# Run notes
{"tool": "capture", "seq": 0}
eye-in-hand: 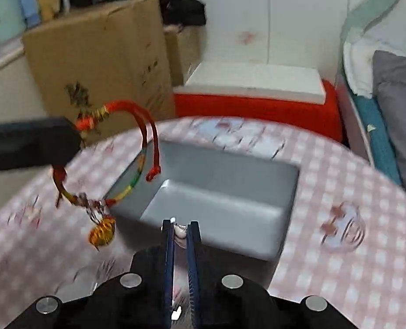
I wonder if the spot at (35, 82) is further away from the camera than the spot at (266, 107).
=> No
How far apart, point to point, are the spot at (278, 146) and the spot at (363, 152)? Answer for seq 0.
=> The distance is about 66.5 centimeters.
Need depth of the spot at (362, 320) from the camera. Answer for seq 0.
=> Around 17.1 centimeters.
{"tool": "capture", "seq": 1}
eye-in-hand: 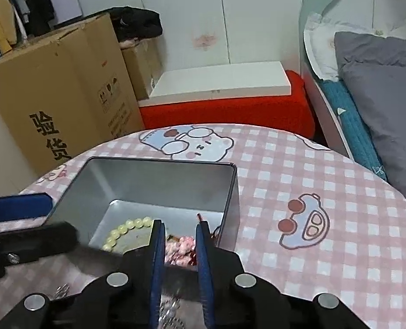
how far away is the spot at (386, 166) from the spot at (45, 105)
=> Somewhere around 103.5 centimeters.
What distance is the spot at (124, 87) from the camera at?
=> 98.6 centimeters from the camera.
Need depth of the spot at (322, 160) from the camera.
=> It's roughly 29.0 centimeters from the lens.
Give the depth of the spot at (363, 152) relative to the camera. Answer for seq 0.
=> 81.4 centimeters from the camera.
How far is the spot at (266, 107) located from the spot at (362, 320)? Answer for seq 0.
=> Roughly 100.7 centimeters.
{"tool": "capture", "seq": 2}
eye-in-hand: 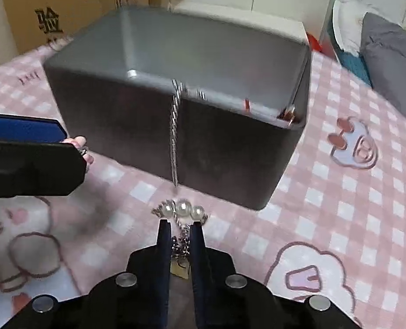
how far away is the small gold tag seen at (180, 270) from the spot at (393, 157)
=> The distance is about 19.7 centimeters.
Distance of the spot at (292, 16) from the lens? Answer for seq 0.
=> Maybe 111.7 centimeters.
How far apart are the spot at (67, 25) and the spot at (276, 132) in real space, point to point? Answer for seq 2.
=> Somewhere around 84.6 centimeters.
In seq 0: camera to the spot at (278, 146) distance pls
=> Close to 33.3 centimeters.
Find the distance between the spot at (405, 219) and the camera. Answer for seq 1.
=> Its depth is about 21.1 centimeters.
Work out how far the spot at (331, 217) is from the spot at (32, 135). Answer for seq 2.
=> I get 16.8 centimeters.
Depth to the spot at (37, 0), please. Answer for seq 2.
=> The camera is 61.6 centimeters from the spot at (37, 0).
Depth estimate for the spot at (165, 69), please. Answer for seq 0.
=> It's about 101.3 centimeters away.
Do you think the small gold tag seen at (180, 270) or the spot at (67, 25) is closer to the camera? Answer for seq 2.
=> That's the small gold tag seen at (180, 270).
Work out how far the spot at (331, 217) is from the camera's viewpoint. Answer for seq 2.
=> The spot at (331, 217) sits about 15.3 centimeters away.
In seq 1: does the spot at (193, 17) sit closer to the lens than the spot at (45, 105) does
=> No
